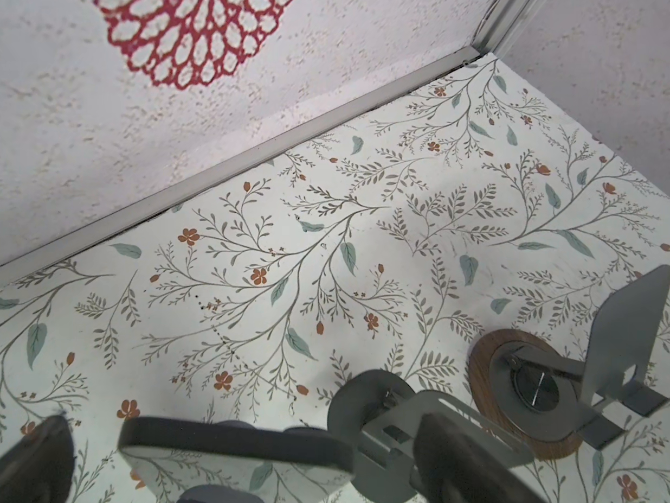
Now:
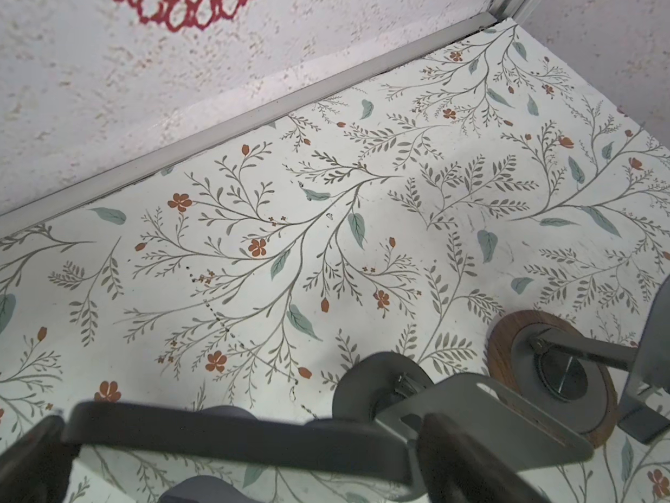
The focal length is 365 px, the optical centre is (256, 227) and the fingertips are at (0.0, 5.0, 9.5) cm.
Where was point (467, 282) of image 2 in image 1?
[450, 304]
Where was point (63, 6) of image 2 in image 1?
[89, 80]
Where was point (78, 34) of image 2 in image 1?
[100, 100]
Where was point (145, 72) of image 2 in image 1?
[157, 124]
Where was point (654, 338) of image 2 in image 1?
[601, 353]
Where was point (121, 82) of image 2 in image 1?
[136, 133]
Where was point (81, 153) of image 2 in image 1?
[100, 194]
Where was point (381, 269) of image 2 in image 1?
[371, 294]
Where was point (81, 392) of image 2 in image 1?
[105, 409]
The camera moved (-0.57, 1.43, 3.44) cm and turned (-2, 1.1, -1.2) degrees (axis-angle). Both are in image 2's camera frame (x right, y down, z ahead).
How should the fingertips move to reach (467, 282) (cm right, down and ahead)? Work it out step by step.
In image 1: (450, 304)
Lens distortion: small
With the camera's turn undone = (450, 304) rotated by (2, -1.1, 1.2) degrees = (438, 294)
Disparity in x = 438 - 467 = -29 px
Pixels from centre = 438 - 256 = 182 px
Depth = (focal length * move right - pixels from centre * move ahead) / disparity = (365 * (-0.57) - 182 * 3.44) / (-29) = (-208.05 - 626.08) / (-29) = -834.13 / (-29) = 28.8 cm
Right of the camera ~ 16.8 cm
Down from the camera ~ 4.2 cm
From the fingertips = (right, down, depth) - fingertips = (16.8, 4.2, 28.8) - (0.0, 5.0, 9.5) = (16.8, -0.8, 19.3) cm
Between the fingers? no
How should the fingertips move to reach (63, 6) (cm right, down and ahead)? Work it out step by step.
In image 1: (89, 80)
Lens distortion: small
With the camera's turn undone = (89, 80) rotated by (2, -1.1, 1.2) degrees = (81, 60)
Disparity in y = 60 - 6 = 54 px
Pixels from centre = 60 - 227 = -167 px
Depth = (focal length * move down - pixels from centre * move ahead) / disparity = (365 * 1.43 - (-167) * 3.44) / 54 = (521.95 - (-574.48)) / 54 = 1096.43 / 54 = 20.3 cm
Right of the camera ~ -10.6 cm
Down from the camera ~ -11.5 cm
From the fingertips = (right, down, depth) - fingertips = (-10.6, -11.5, 20.3) - (0.0, 5.0, 9.5) = (-10.6, -16.5, 10.8) cm
Between the fingers? no
